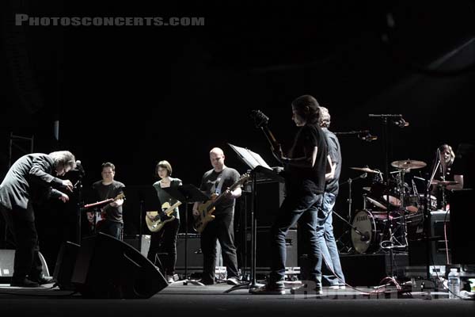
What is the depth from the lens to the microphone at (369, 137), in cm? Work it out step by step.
Edges: (358, 134), (376, 140)
Actual size across the view ≈ 27.9 cm
Size in pixels = sqrt((376 - 358)^2 + (140 - 134)^2) = 19 px
Focal length ≈ 570 px
Distance = focal length * actual size / size in pixels = 570 * 27.9 / 19 = 837.0 cm
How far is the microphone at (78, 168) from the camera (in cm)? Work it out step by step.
Edges: (78, 159), (78, 175)
Actual size across the view ≈ 18.8 cm
Size in pixels = 175 - 159 = 16 px
Distance = focal length * actual size / size in pixels = 570 * 18.8 / 16 = 669.8 cm
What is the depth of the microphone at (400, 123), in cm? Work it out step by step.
Edges: (393, 122), (408, 122)
Actual size across the view ≈ 21.1 cm
Size in pixels = 408 - 393 = 15 px
Distance = focal length * actual size / size in pixels = 570 * 21.1 / 15 = 801.8 cm
